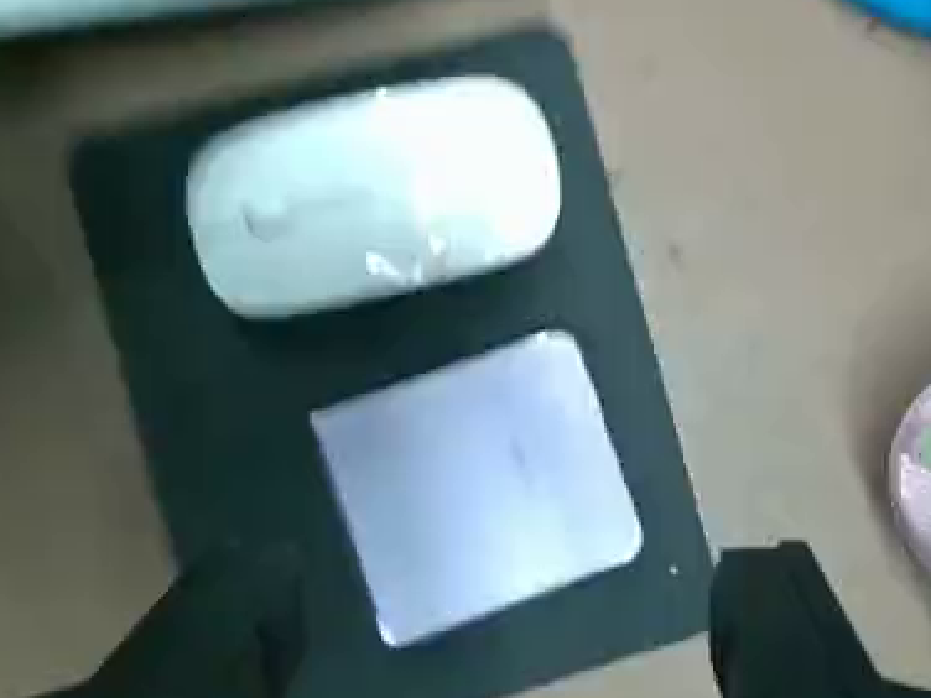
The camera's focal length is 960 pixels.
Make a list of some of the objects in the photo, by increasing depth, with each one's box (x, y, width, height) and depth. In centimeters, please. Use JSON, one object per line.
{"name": "white computer mouse", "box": [186, 74, 374, 245], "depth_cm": 28.2}
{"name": "gray laptop", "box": [312, 332, 332, 316], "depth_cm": 30.5}

